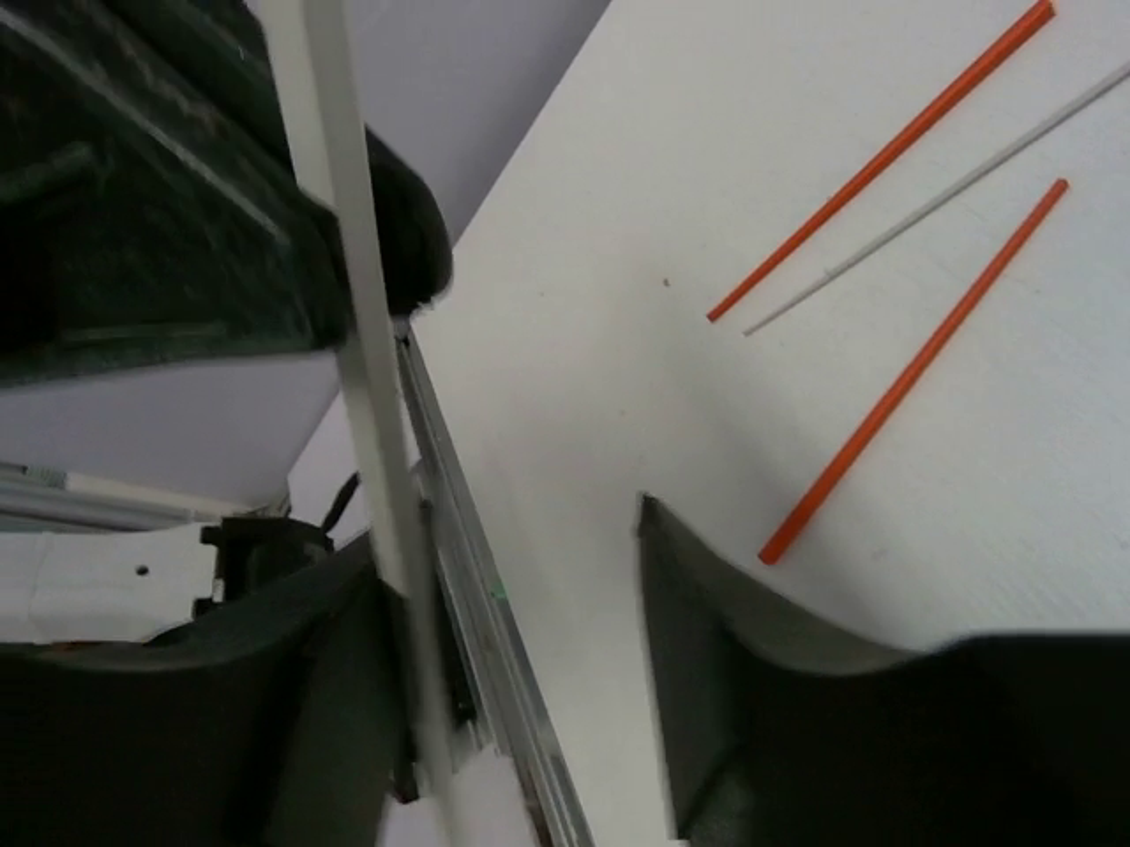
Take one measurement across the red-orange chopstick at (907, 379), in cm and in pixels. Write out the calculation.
Actual size ≈ 18.9 cm
Edge pixels: (764, 562), (1063, 180)
Size in the image = √((1063 − 764)² + (562 − 180)²) = 485 px
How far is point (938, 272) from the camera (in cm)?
28.4
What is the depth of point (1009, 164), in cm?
27.3
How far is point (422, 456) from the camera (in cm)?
56.8
